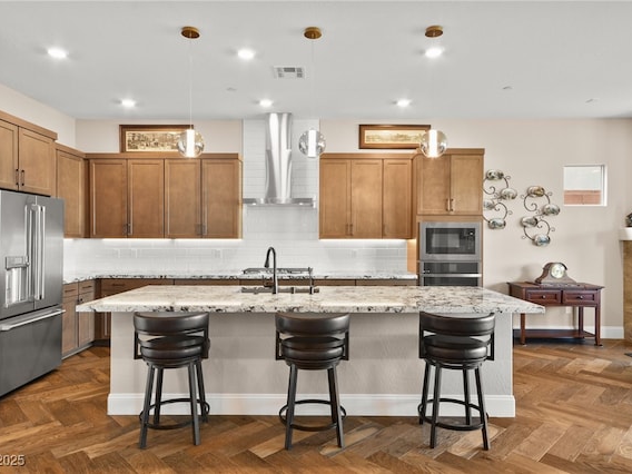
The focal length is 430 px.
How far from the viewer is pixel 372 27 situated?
328 cm

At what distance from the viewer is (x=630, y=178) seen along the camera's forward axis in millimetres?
5782

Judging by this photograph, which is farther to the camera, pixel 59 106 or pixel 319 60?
pixel 59 106

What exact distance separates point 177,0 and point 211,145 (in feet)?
9.93

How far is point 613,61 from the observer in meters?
3.89

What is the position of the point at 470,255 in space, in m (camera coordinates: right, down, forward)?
(1.89, 0.23, 5.23)

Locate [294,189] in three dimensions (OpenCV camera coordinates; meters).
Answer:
(-0.30, -0.65, 5.90)

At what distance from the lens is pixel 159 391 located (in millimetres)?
2812

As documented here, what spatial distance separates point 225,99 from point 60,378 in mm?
3389

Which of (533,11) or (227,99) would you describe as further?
(227,99)

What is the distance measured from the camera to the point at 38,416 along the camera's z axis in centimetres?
324

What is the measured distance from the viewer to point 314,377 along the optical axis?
320 centimetres

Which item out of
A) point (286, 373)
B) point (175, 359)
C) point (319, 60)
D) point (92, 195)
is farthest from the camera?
point (92, 195)

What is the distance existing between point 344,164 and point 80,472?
4.34 metres

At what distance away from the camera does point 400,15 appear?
310 cm

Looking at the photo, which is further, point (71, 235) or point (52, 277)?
point (71, 235)

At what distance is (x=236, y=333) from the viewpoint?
3.19 metres

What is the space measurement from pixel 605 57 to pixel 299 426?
4015mm

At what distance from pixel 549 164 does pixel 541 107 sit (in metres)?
0.94

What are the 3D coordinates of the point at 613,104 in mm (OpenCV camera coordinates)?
(3569, -1594, 5110)

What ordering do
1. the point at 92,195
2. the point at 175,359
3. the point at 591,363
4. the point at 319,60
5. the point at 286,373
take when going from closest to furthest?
the point at 175,359 → the point at 286,373 → the point at 319,60 → the point at 591,363 → the point at 92,195

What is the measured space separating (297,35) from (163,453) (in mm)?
3152

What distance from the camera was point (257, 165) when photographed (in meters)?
5.89
